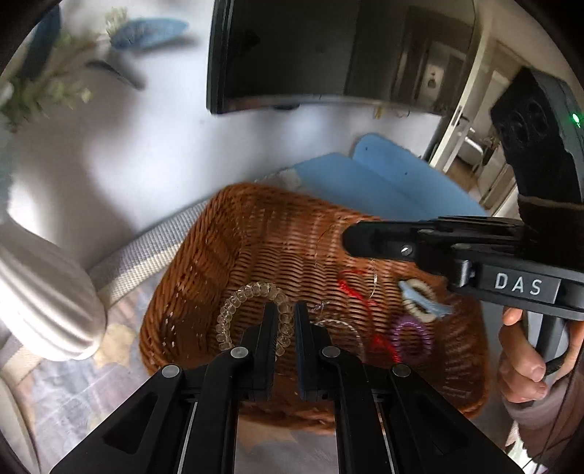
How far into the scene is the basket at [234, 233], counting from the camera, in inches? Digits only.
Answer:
8.7
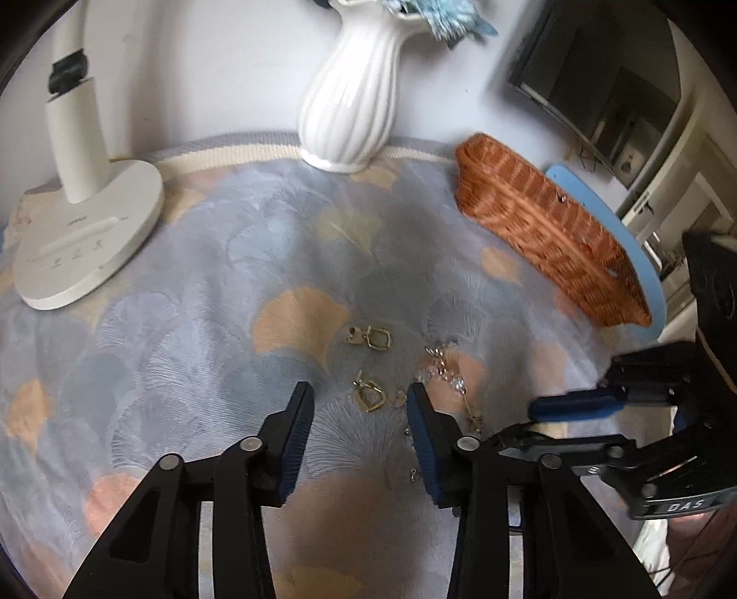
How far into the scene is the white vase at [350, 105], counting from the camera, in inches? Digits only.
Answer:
7.3
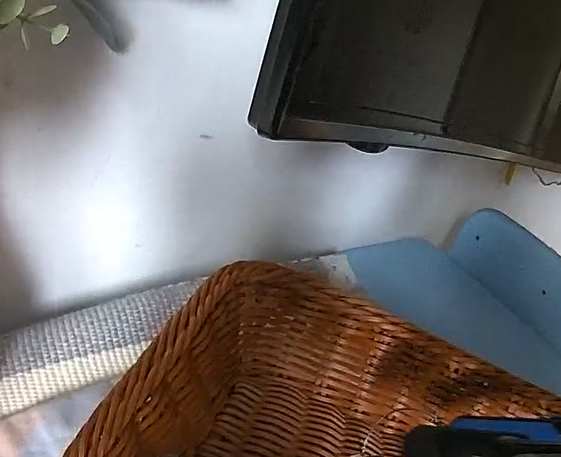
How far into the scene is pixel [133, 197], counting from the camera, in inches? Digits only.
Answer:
10.5
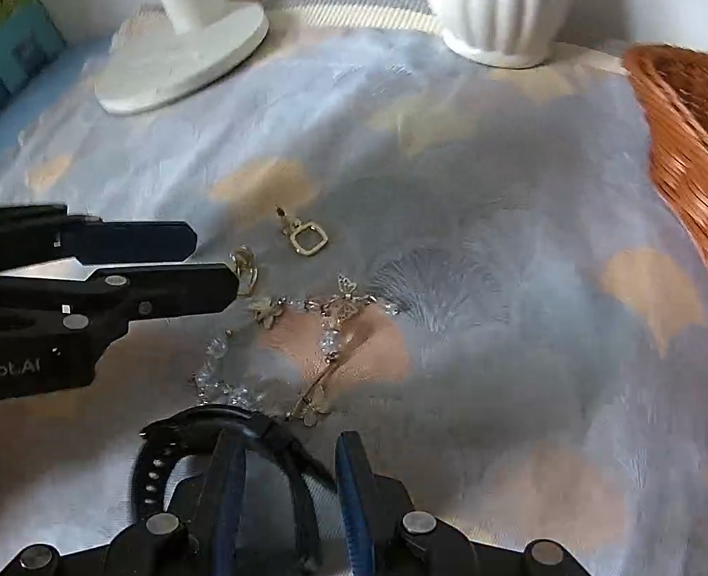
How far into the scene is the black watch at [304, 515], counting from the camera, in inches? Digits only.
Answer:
4.7
